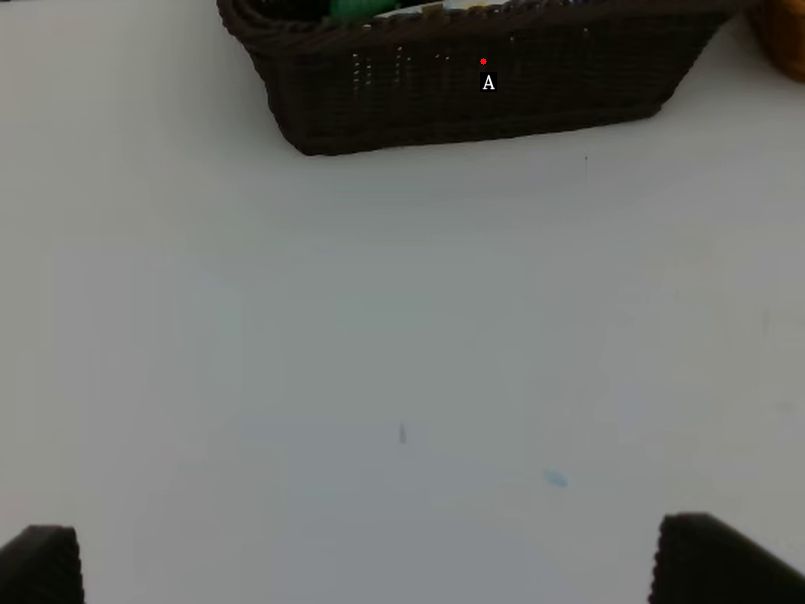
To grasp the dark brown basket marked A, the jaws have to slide right.
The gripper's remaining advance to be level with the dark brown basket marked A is sixteen inches.
